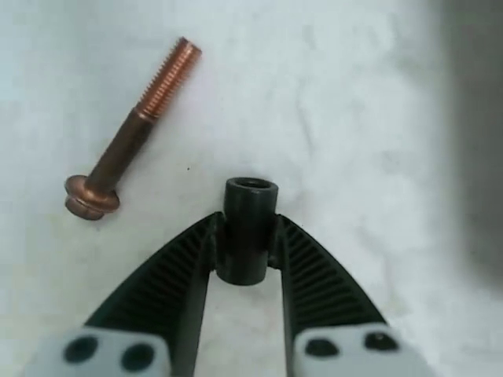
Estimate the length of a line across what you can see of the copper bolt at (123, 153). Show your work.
Actual span ≈ 6.4 cm
Opposite edges: (75, 214), (196, 62)
Span in pixels = √((196 - 75)² + (214 - 62)²) = 194 px
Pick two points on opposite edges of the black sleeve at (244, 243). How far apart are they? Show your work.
Actual span ≈ 3.7 cm
Opposite edges: (238, 285), (254, 178)
Span in pixels = √((254 - 238)² + (285 - 178)²) = 108 px
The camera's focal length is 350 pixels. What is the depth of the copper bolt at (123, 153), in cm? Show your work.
Distance = focal length × actual span / span in pixels = 350 × 6.4 / 194 = 11.5 cm
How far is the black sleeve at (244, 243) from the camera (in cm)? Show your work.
Distance = focal length × actual span / span in pixels = 350 × 3.7 / 108 = 12.0 cm
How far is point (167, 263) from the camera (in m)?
0.101
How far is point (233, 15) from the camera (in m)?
0.108
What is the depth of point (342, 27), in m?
0.099
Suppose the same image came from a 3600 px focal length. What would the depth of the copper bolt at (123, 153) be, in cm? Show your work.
Distance = focal length × actual span / span in pixels = 3600 × 6.4 / 194 = 118.8 cm
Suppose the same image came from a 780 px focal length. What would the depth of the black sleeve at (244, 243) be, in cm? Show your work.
Distance = focal length × actual span / span in pixels = 780 × 3.7 / 108 = 26.7 cm
